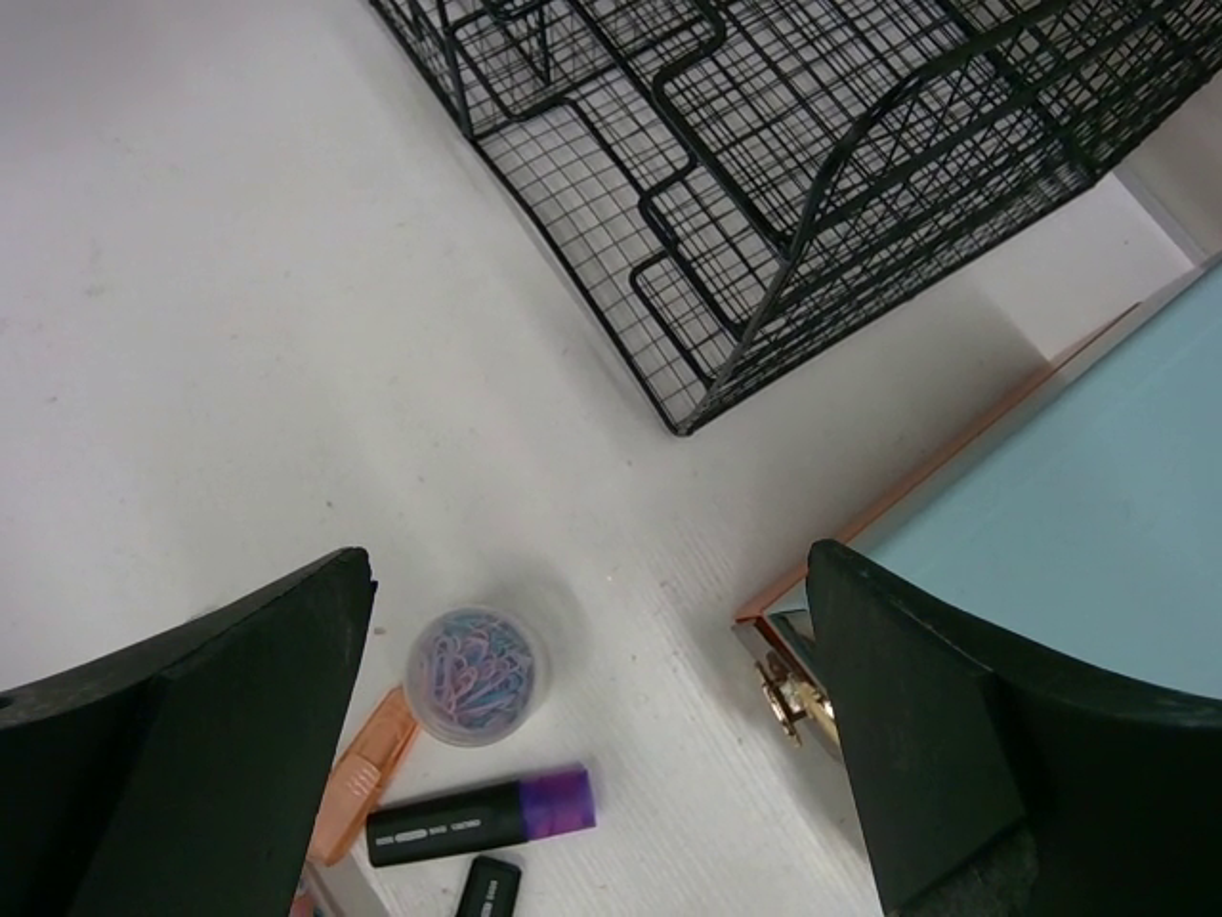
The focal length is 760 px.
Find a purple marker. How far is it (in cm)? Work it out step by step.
Pixel: (510, 812)
Edges: (368, 842), (592, 797)
Size in the image = √((592 - 368)² + (842 - 797)²) = 228 px
Actual size ≈ 10.5 cm
Distance from the camera = focal length · actual size / size in the image = 760 · 10.5 / 228 = 35.0 cm
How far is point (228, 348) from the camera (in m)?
0.407
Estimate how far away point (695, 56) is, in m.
0.446
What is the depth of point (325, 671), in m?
0.125
